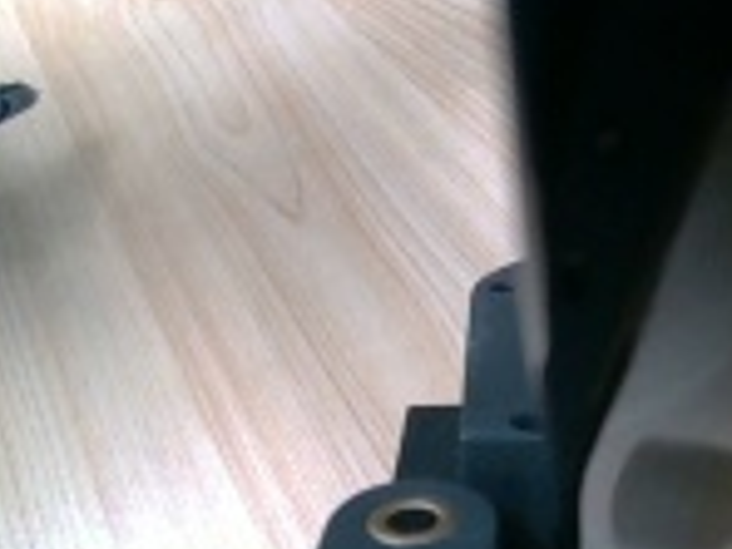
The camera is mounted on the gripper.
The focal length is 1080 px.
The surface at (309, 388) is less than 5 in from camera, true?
No

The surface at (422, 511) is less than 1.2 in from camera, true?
No

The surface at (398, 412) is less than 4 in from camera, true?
No

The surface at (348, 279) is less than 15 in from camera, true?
Yes

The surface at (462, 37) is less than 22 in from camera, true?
Yes

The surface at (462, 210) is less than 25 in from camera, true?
Yes

